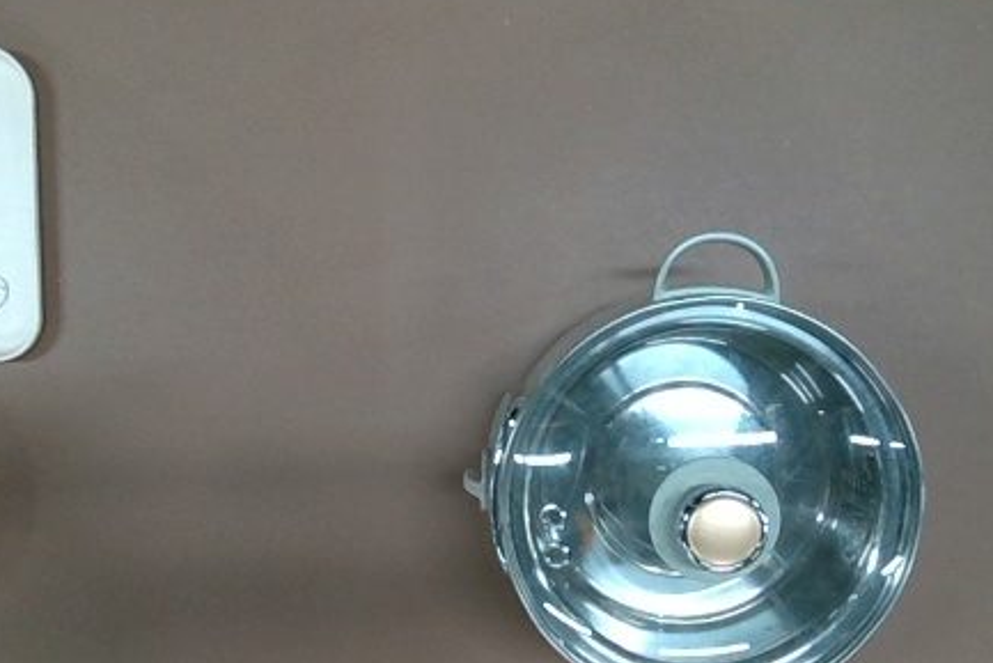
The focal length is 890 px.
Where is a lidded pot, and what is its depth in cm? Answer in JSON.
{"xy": [712, 524], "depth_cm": 45.7}
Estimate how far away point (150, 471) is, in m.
0.661
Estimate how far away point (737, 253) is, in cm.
61.5
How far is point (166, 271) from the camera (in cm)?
64.0
